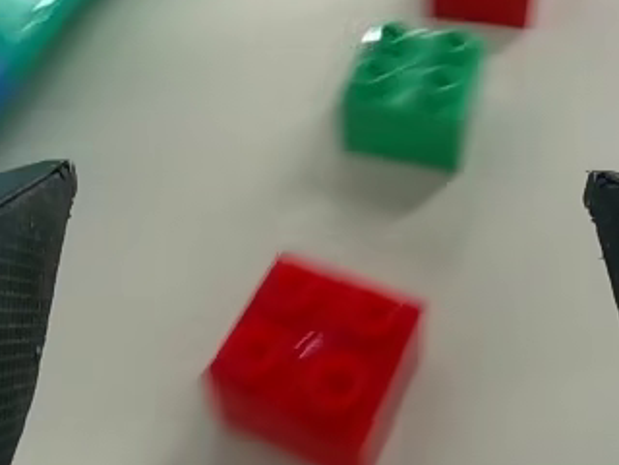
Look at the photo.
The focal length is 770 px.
Is the camera more than 0.08 m away from the spot at pixel (397,173)? Write 1 for yes and 0 for no. 1
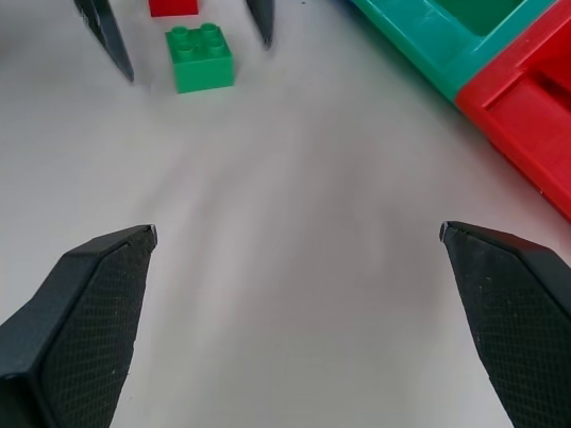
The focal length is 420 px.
Is the camera more than 0.1 m away from the spot at pixel (102,31)? Write 1 for yes and 0 for no. 1
